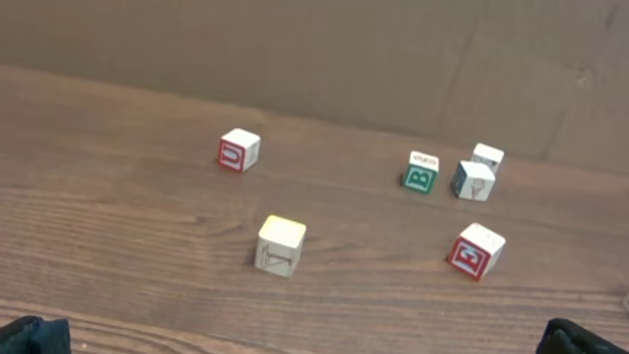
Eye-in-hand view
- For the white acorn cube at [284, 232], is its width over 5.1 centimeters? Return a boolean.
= False
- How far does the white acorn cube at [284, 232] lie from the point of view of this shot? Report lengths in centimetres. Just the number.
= 35.2
